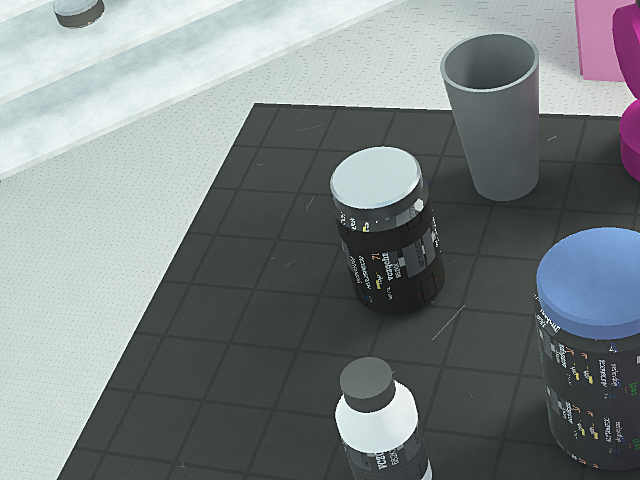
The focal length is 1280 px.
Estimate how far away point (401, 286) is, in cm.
85.5
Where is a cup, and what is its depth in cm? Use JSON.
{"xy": [496, 113], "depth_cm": 87.4}
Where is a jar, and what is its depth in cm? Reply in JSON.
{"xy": [387, 230], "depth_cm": 81.9}
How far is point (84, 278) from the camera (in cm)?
197.8
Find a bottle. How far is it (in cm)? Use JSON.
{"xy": [380, 424], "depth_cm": 72.0}
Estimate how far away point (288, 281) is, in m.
0.927
